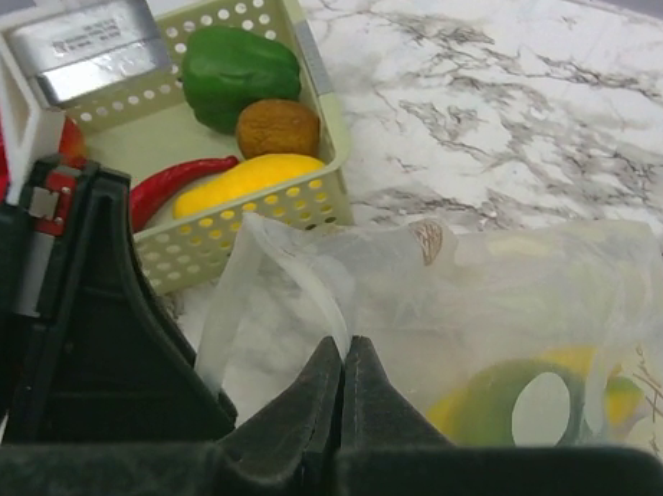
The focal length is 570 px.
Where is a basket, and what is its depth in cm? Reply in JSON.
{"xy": [143, 130], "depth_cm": 50.4}
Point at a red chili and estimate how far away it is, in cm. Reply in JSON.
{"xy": [145, 200], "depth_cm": 43.9}
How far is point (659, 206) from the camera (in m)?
0.392
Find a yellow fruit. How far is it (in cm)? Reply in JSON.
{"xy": [261, 173], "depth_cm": 38.8}
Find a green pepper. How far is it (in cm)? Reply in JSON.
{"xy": [235, 68], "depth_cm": 42.8}
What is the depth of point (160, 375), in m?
0.215
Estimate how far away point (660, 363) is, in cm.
33.9
